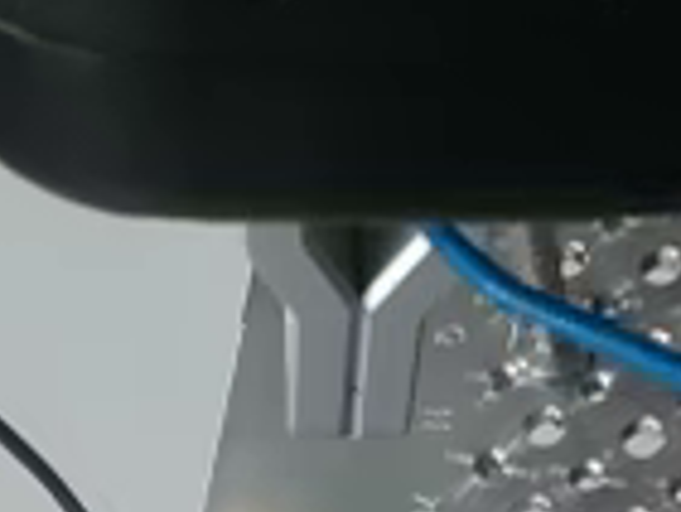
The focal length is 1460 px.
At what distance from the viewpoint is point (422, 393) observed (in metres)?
0.325

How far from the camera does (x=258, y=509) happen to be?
321 millimetres

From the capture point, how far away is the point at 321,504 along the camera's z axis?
319mm

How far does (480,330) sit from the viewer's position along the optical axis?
1.080 ft
